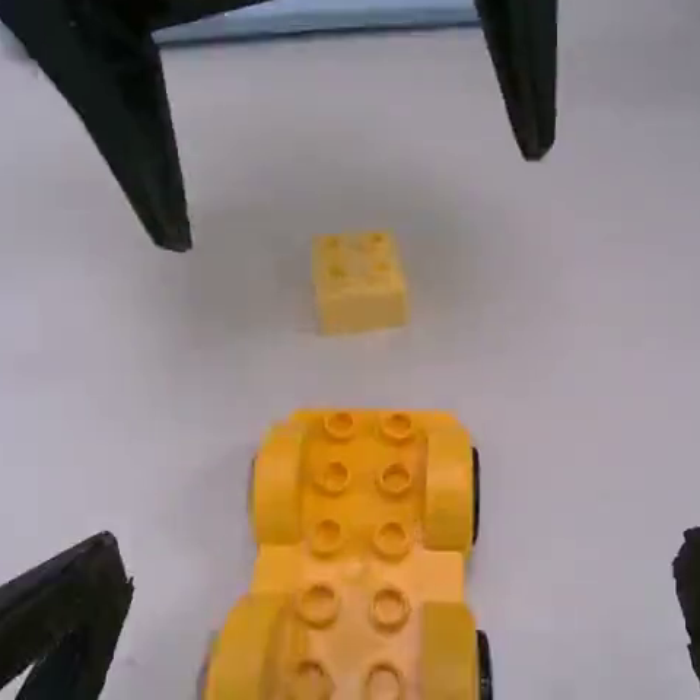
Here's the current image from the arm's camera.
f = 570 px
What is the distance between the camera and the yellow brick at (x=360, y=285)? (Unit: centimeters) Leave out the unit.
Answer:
20.4
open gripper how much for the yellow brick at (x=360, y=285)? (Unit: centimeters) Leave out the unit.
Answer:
3.3
